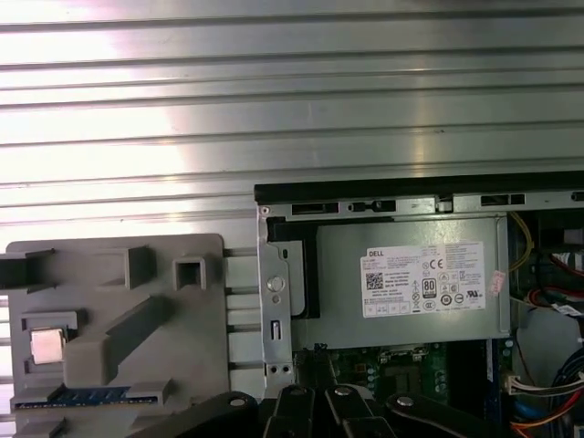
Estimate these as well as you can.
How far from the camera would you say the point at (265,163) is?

Estimated at 37.5cm.

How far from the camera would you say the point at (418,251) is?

Estimated at 22.1cm.

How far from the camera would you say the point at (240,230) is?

Estimated at 37.5cm.

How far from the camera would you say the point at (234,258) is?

Estimated at 37.5cm.

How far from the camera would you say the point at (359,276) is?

Estimated at 22.0cm.

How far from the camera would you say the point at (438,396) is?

Estimated at 36.9cm.

